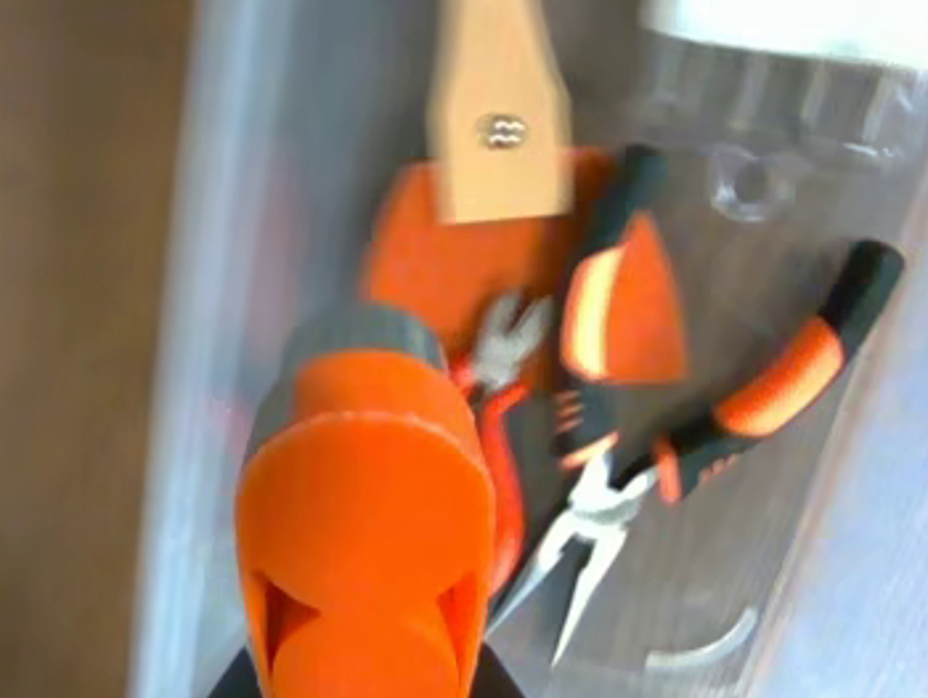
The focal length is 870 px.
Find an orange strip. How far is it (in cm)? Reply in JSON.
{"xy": [775, 396], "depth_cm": 24.7}
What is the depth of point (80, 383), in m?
0.299
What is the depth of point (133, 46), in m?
0.267
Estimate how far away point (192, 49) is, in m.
0.263
